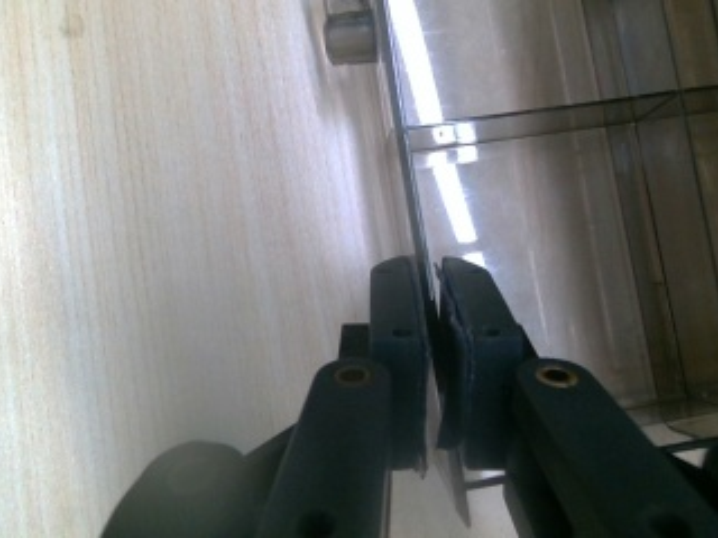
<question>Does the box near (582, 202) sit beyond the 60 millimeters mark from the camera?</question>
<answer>Yes.</answer>
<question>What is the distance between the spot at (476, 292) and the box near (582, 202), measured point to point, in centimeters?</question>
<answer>5.8 centimeters.</answer>
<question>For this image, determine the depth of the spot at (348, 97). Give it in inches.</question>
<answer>4.8 inches.</answer>
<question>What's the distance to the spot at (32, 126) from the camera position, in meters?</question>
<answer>0.118 meters.</answer>
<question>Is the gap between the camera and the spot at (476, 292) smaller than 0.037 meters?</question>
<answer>No.</answer>
